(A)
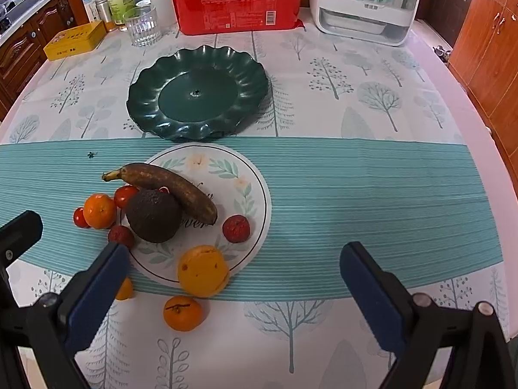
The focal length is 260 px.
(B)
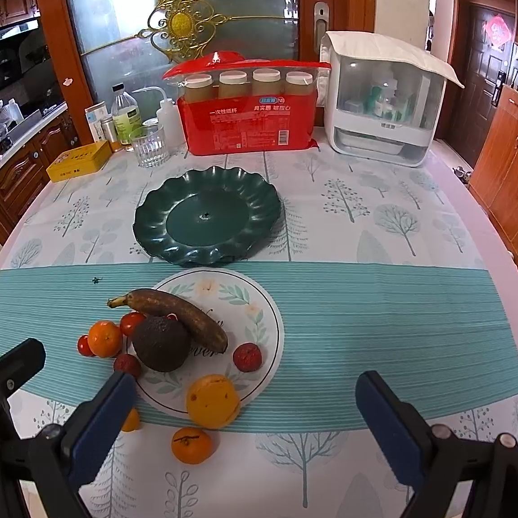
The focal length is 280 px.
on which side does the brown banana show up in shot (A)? left
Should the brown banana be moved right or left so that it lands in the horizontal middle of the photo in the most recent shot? right
